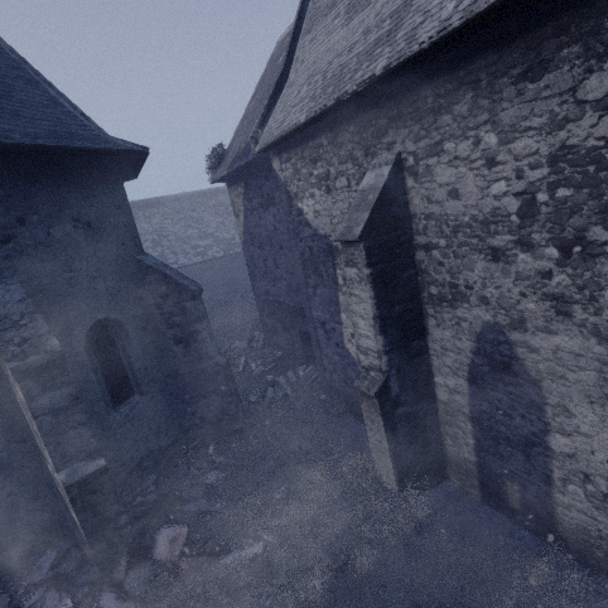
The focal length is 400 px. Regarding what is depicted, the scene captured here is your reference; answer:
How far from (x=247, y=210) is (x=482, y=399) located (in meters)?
10.7

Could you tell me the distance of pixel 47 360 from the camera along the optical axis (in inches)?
243

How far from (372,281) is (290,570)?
14.6 feet

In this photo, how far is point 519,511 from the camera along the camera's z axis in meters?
6.06

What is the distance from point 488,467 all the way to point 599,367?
2.82m

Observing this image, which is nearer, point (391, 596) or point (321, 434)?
point (391, 596)

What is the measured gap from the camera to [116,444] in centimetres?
830

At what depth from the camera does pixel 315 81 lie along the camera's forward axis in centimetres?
774

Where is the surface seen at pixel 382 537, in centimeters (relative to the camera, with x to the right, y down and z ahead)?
(120, 353, 608)

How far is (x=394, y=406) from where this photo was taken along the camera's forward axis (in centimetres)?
667

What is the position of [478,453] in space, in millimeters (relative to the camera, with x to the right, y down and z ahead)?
(2862, 2439, 6482)

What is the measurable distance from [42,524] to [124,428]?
1.96 m

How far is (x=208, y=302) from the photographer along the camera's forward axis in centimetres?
2894

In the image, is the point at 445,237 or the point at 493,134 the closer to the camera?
the point at 493,134

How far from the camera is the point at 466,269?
5593 millimetres

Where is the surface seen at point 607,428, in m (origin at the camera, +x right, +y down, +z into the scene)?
(3.45, 1.41, 4.44)

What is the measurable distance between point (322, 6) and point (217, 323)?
1582 cm

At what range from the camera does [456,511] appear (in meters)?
6.69

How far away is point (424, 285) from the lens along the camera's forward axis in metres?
6.46

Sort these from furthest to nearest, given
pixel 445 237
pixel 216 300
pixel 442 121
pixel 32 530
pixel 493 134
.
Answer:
pixel 216 300 > pixel 32 530 > pixel 445 237 > pixel 442 121 > pixel 493 134

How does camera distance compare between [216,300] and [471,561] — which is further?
[216,300]

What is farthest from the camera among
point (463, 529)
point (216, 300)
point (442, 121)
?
point (216, 300)

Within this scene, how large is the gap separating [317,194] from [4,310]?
231 inches
